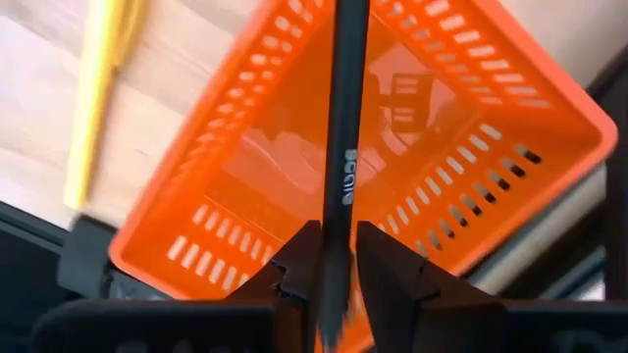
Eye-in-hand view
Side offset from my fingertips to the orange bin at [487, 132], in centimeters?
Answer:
Right 7 cm.
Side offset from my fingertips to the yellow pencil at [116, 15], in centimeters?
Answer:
Left 9 cm.
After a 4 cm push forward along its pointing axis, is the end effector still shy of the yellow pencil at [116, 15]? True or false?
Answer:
True.
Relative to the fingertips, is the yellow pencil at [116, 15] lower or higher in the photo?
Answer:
Higher.
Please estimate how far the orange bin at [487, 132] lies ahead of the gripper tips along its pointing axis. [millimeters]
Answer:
43 mm.
